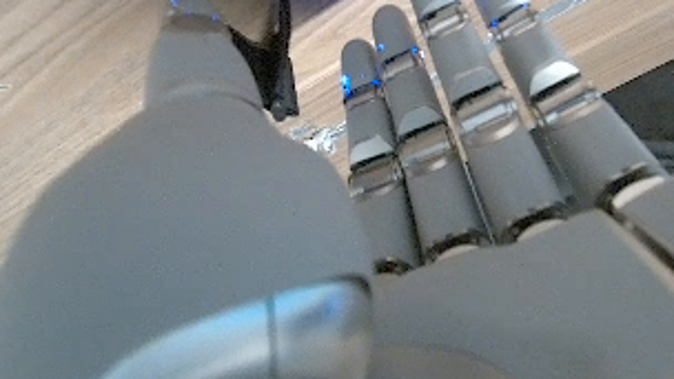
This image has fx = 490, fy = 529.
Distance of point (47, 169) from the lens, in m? 0.261 metres
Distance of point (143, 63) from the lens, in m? 0.203 metres
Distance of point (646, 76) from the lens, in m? 0.472 metres
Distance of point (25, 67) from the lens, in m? 0.186 metres
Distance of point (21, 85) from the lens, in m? 0.195 metres
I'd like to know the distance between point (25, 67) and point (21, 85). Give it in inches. 0.5 inches
